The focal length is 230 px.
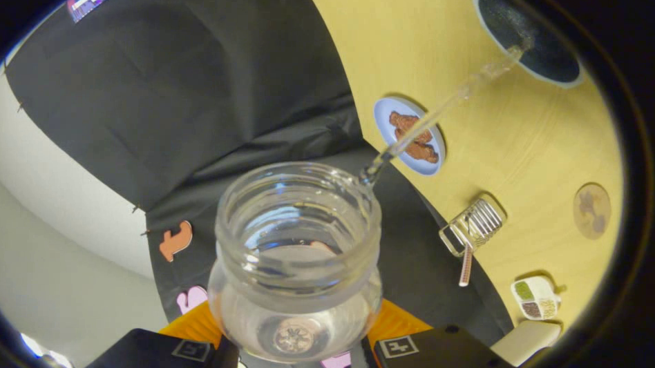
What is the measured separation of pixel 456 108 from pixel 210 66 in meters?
0.988

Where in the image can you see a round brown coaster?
(591, 211)

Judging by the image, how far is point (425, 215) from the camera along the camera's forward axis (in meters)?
0.678

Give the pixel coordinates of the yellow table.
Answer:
(423, 18)

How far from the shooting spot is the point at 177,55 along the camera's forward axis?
0.685 meters

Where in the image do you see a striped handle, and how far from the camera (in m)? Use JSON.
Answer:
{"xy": [466, 269], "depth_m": 0.271}

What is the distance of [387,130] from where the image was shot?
1.801 feet

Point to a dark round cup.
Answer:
[526, 38]

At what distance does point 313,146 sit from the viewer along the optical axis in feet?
3.197

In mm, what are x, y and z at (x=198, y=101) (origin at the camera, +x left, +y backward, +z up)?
(598, -893, 473)

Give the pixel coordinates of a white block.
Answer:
(526, 341)

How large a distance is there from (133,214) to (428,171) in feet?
6.713

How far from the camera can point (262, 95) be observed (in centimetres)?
96.2

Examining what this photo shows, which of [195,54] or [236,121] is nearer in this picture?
[195,54]

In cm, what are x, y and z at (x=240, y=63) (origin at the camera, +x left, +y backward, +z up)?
(36.3, -82.0, 63.0)

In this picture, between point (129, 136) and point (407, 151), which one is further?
point (129, 136)

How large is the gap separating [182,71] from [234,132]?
0.463m

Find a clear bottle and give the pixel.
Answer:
[296,265]

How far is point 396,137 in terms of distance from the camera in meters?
0.531

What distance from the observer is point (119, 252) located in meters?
1.655

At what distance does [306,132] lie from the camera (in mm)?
1015

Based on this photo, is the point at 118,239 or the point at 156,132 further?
the point at 118,239

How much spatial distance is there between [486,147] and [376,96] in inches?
12.58
